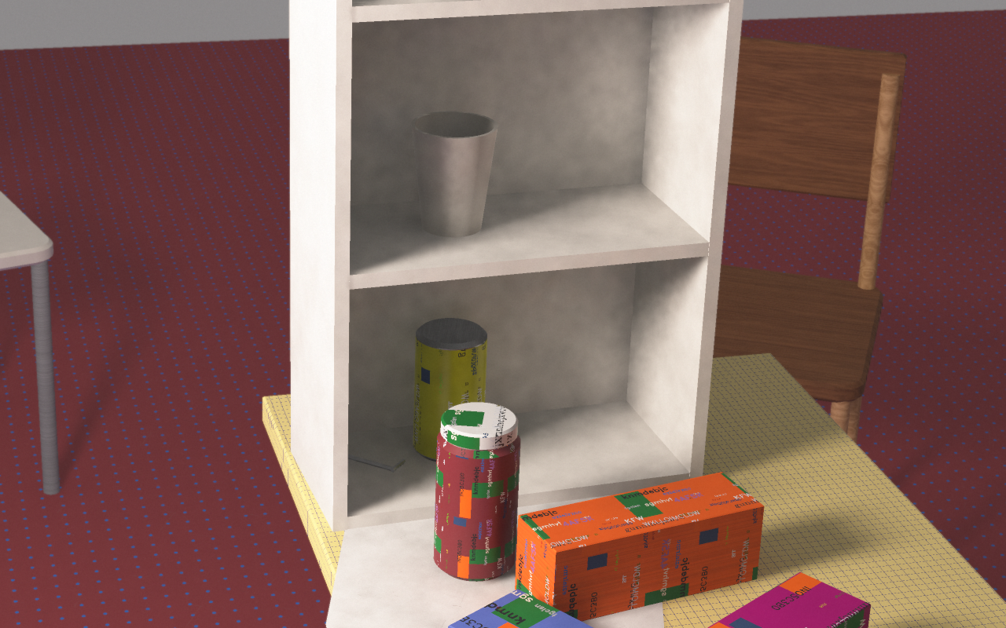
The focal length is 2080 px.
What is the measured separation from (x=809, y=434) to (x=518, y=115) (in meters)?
0.438

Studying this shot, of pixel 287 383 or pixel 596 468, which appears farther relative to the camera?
pixel 287 383

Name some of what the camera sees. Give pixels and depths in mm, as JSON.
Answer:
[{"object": "jar", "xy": [476, 491], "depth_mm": 1720}, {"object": "box", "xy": [640, 546], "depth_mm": 1707}]

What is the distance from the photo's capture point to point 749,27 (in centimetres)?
652.9

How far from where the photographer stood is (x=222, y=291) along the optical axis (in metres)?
4.434

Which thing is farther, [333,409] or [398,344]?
[398,344]

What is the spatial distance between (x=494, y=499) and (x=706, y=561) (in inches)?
7.37

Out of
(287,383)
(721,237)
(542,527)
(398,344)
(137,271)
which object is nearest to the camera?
(542,527)

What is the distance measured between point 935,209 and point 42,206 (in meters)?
2.139

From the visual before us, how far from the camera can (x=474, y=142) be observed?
1.786m

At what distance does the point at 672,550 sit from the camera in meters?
1.725

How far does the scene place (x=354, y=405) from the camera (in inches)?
77.58

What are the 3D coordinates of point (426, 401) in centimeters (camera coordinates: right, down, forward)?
(-7.0, 8.0, 190.9)

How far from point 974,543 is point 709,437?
5.451 feet

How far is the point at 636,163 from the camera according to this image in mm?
1967

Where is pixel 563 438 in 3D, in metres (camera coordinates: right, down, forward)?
(0.058, 0.119, 1.987)

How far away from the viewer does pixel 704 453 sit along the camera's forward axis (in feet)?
6.554

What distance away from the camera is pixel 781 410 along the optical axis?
2090 millimetres
